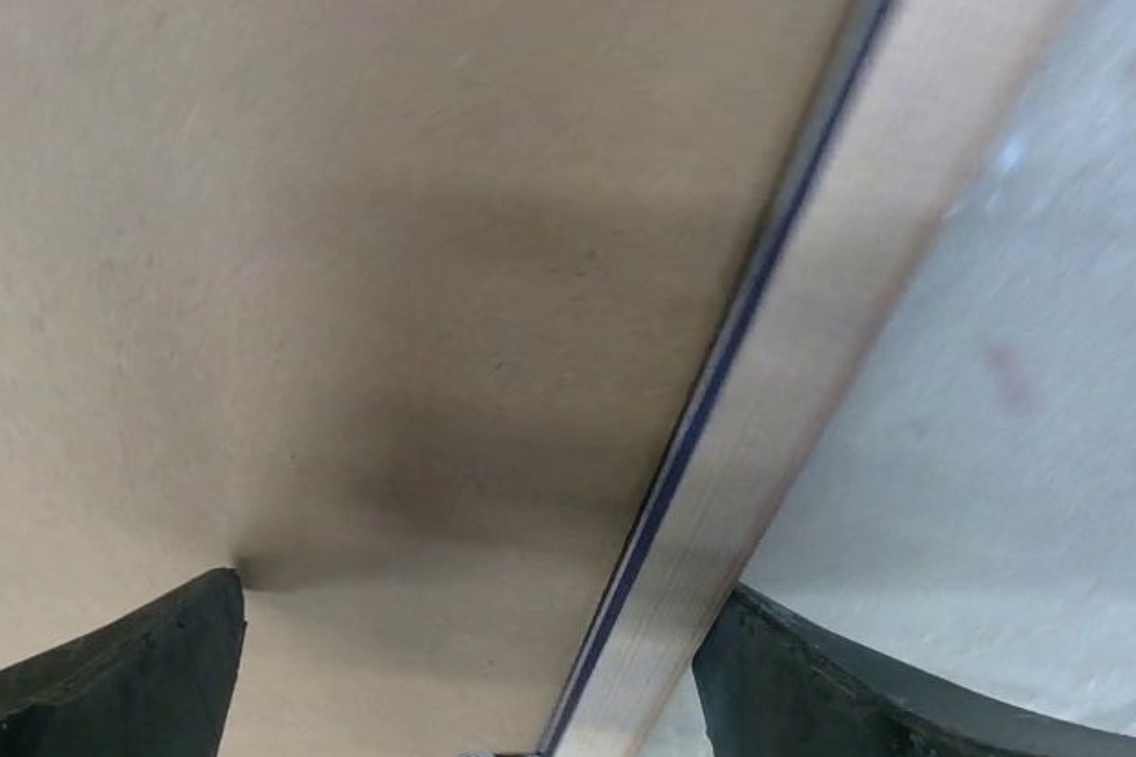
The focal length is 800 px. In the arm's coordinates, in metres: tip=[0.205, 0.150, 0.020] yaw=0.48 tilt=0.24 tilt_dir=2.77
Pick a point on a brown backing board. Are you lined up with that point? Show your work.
Brown backing board: pixel (940, 81)
Going straight down, the gripper lands at: (467, 569)
Gap right in the image ≈ 0.056 m
Gap up in the image ≈ 0.089 m
Image right, in the arm's axes = (cos(yaw), sin(yaw)) = (cos(0.48), sin(0.48)) = (0.887, 0.462)
Image up, in the arm's axes = (-sin(yaw), cos(yaw)) = (-0.462, 0.887)
Move = gap right * image right + gap up * image up = 0.056 * (0.887, 0.462) + 0.089 * (-0.462, 0.887) = (0.009, 0.105) m
New position = tip + move = (0.205, 0.150) + (0.009, 0.105) = (0.214, 0.255) m
Length of the move = sqrt(0.009^2 + 0.105^2) = 0.105 m
Lined up (within 0.02 m)? 0.105 >= 0.02, so no
